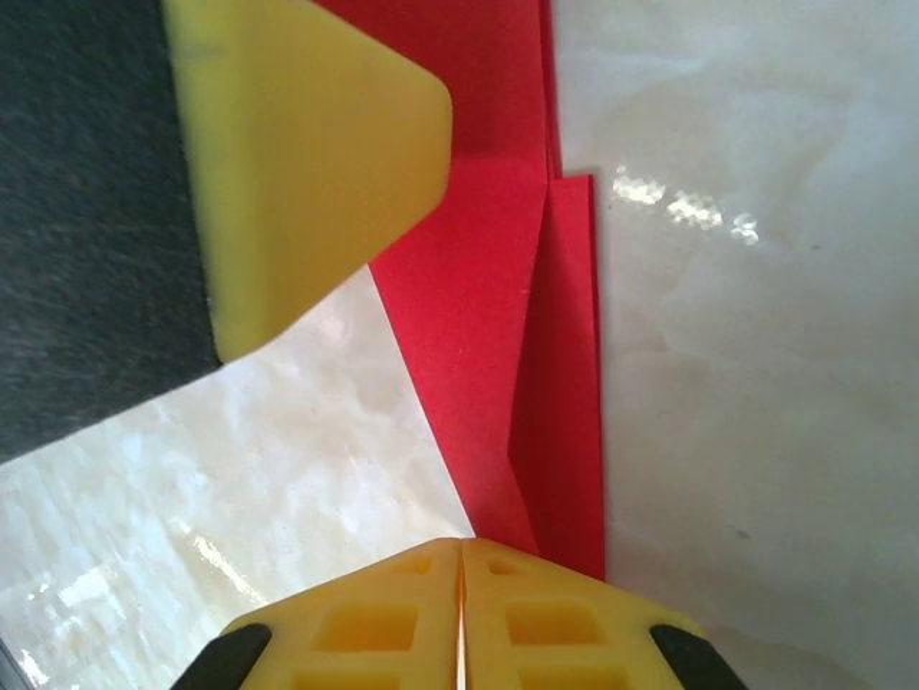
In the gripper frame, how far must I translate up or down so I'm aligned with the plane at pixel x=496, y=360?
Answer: 3.2 centimetres up.
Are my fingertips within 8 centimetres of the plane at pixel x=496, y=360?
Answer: Yes.
